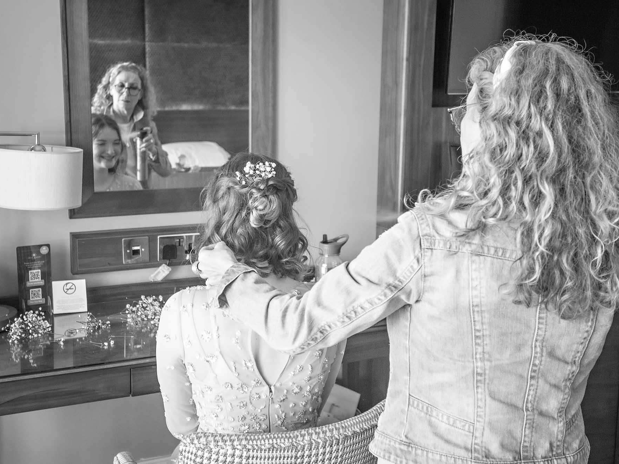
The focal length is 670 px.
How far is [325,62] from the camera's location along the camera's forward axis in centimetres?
246

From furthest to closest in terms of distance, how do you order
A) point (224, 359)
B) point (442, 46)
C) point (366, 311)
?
point (442, 46)
point (224, 359)
point (366, 311)

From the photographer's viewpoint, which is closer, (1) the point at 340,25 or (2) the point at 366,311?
(2) the point at 366,311

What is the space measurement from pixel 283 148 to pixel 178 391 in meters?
1.16

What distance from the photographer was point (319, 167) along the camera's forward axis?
8.32 feet

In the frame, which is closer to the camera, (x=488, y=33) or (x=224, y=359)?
(x=224, y=359)

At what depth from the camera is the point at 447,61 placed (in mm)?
2386

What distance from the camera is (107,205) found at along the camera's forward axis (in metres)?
2.23

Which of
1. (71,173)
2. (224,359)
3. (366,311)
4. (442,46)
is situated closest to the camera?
(366,311)

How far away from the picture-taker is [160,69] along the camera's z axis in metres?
2.20

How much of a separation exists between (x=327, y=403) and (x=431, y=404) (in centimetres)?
157

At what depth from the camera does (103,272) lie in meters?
2.27

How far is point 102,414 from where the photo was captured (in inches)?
97.4

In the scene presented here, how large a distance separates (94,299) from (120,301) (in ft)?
0.27

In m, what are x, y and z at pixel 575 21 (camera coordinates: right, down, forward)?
(1.01, -0.80, 2.55)

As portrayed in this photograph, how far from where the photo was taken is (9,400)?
1657 millimetres

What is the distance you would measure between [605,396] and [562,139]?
1.87m

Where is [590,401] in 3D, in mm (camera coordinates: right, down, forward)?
(1049, 632, 2500)

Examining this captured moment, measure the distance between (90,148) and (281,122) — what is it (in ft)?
2.22

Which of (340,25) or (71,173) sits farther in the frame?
(340,25)

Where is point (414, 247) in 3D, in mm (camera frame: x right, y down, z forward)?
(158, 24, 1017)

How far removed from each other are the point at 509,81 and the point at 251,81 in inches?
58.1

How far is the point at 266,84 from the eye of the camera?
2368 mm
